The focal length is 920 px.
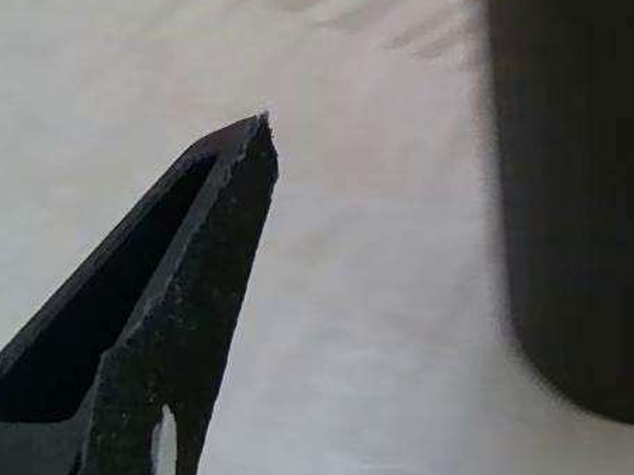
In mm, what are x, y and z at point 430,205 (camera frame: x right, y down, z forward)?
(29, -8, 227)

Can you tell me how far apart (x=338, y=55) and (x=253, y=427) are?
5.08 inches

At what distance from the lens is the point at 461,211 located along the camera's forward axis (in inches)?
8.84

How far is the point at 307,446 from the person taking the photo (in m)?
0.187

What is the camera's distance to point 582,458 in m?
0.175

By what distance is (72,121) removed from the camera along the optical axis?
26.7 cm

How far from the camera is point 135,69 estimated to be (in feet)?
0.926

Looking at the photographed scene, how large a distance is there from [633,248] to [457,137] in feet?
0.359

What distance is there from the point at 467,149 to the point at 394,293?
52 mm

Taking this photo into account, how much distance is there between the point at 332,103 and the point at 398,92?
0.019 meters

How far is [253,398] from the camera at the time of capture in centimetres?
19.6

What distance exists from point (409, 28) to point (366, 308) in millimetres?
114

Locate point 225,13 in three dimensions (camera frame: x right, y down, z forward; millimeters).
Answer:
(-28, -72, 302)

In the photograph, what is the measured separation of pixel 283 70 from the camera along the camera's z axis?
275 millimetres

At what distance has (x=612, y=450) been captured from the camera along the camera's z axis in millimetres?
175

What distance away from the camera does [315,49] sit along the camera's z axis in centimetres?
28.1

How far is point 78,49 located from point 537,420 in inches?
7.34

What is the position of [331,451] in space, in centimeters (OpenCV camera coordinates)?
(0.4, 4.2, 18.5)
